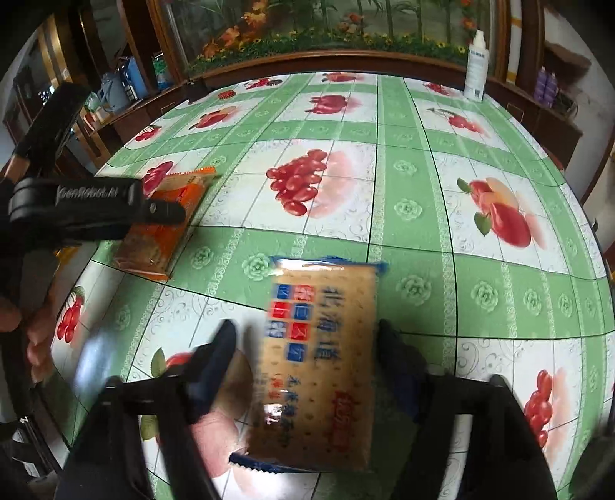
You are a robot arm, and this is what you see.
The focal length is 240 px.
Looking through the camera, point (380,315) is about 4.9 in away.
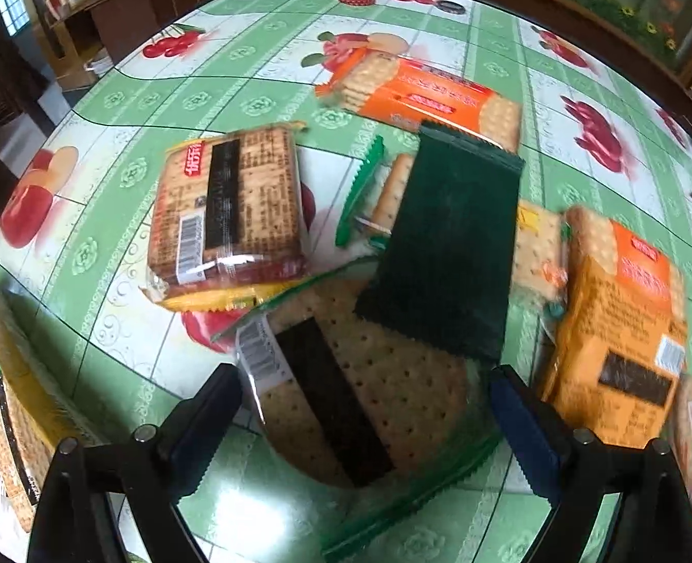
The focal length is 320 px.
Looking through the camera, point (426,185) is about 4.4 in away.
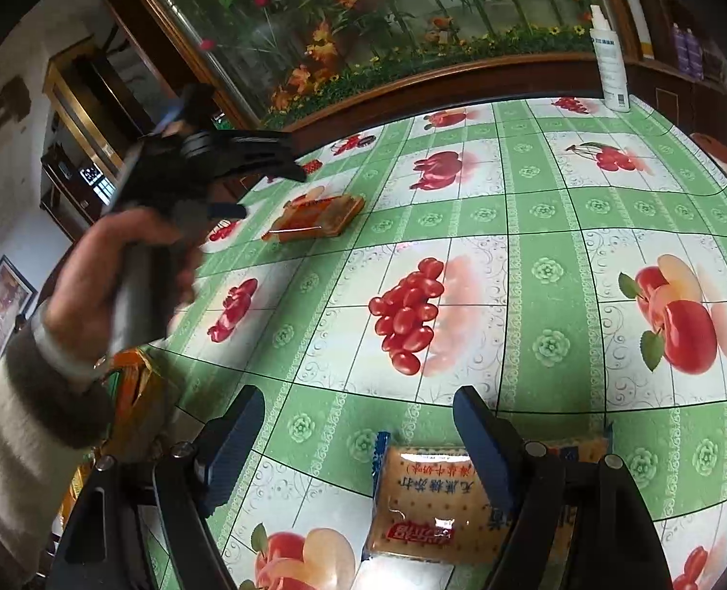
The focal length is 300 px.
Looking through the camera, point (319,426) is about 6.7 in away.
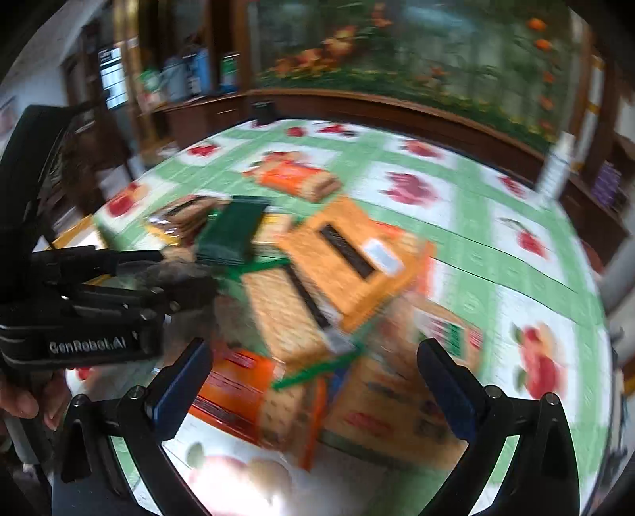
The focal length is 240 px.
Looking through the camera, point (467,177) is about 13.8 in away.
